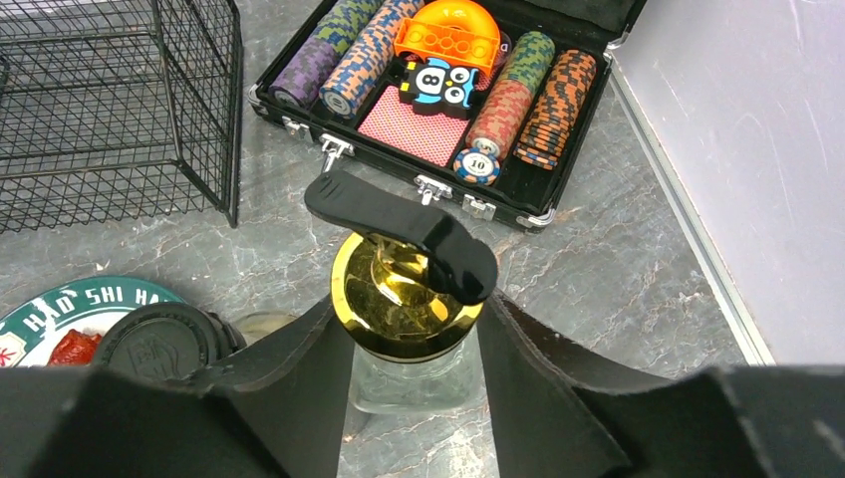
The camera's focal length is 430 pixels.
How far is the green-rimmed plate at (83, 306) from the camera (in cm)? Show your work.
Actual size ≈ 4.4 cm
Opposite edges: (69, 282), (91, 332)
Size in pixels = √((91 - 69)² + (332 - 282)²) = 55 px
Depth = focal length × actual size / size in pixels = 430 × 4.4 / 55 = 34.4 cm
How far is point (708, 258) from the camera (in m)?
0.381
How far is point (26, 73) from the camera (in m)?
0.447
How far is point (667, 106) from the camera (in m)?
0.458
